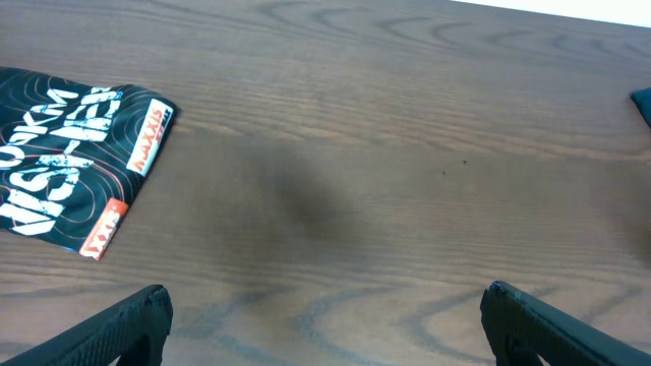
dist the surface at [433, 280] to the surface at [476, 317] = 56 mm.
nearer the camera, the surface at [63, 159] or the surface at [505, 340] = The surface at [505, 340].
measured distance the surface at [439, 24] to the surface at [49, 165] = 591 mm.
